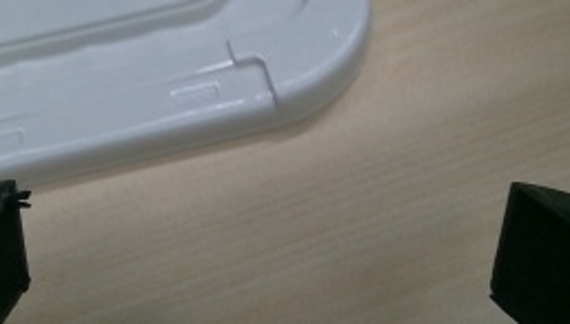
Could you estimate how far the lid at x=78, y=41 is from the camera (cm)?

Estimated at 13.9 centimetres.

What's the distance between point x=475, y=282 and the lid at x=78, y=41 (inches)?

Straight line: 5.0 inches.

